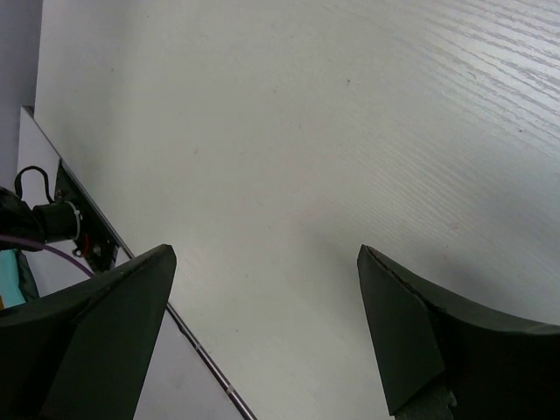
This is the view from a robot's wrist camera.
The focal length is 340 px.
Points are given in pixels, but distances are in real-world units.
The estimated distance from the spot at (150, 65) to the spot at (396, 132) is 30.8 centimetres.
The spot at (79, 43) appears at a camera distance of 50.3 centimetres.
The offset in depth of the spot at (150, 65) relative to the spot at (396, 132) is 16.3 centimetres.
